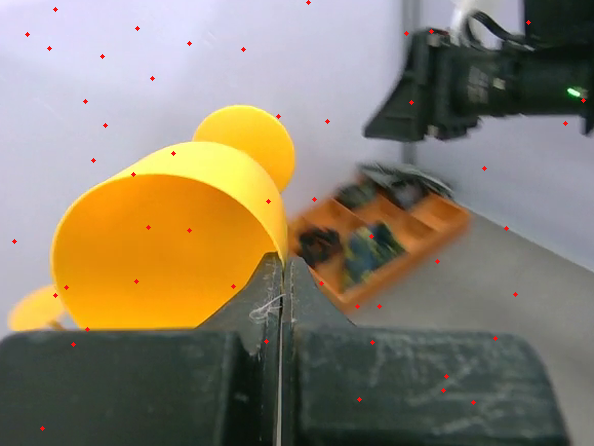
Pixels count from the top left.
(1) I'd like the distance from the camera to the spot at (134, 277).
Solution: Looks like 16.9 centimeters.
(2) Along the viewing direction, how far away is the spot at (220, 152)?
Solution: The spot at (220, 152) sits about 16.5 centimeters away.
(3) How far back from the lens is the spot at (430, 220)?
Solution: It's 87.1 centimeters away.
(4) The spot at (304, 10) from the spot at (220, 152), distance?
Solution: It comes to 67.0 centimeters.
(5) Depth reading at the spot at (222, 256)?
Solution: 19.1 centimeters from the camera.
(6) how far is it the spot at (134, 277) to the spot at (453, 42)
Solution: approx 33.0 centimeters
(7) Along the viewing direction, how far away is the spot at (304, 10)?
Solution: The depth is 72.8 centimeters.
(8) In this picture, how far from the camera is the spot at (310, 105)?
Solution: Depth: 83.2 centimeters.
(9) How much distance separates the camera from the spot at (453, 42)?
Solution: Estimated at 35.2 centimeters.
